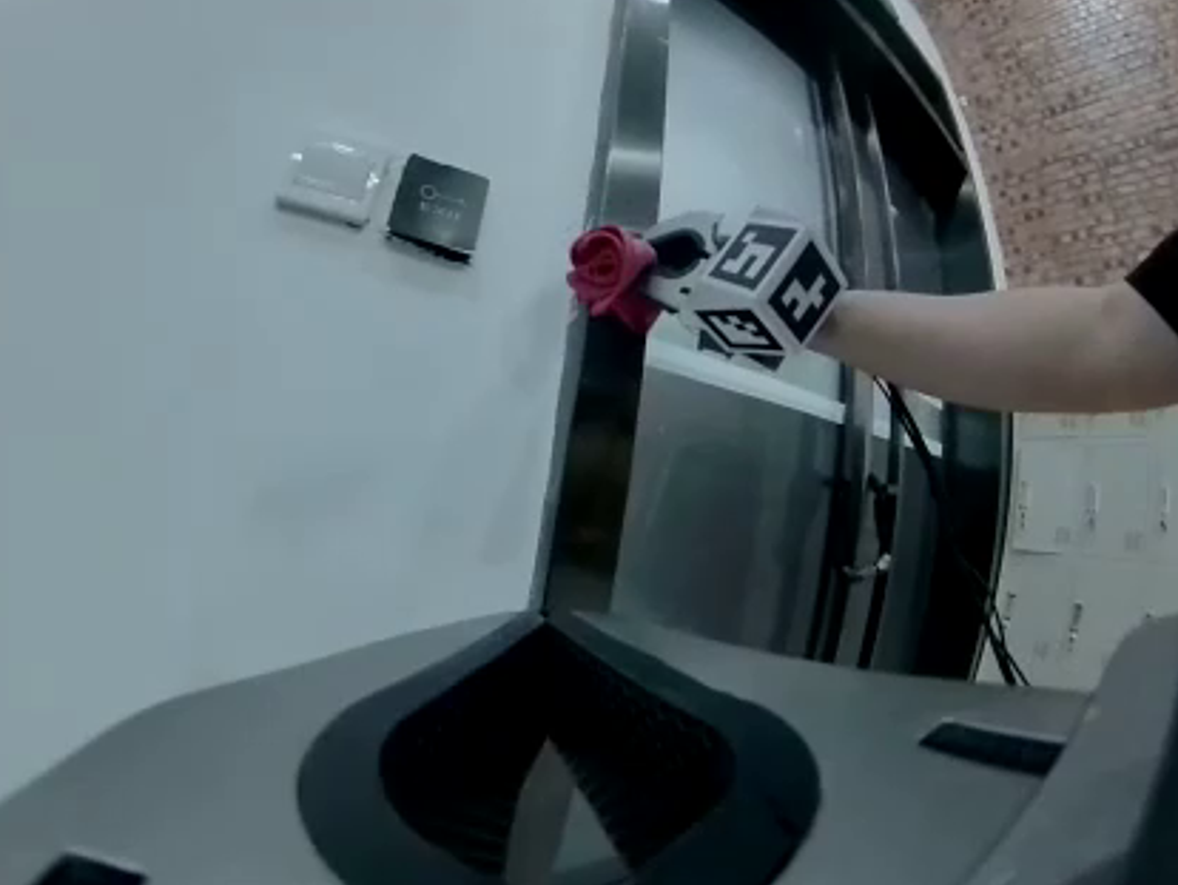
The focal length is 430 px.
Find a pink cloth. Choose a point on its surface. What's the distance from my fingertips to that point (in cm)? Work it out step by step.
Where the fingertips would meet: at (582, 578), depth ≈ 11.0 cm
Pink cloth: at (607, 260), depth ≈ 36.0 cm
Ahead = object depth − fingertip depth = 36.0 − 11.0 = 25.0 cm
Right of the fingertips ≈ 3.9 cm
Down from the fingertips ≈ -15.7 cm
Straight-line distance = √(ahead² + right² + down²) = √(25.0² + 3.9² + (-15.7)²) = 29.8 cm
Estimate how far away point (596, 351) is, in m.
0.410
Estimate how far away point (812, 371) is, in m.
0.945
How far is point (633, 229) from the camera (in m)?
0.440
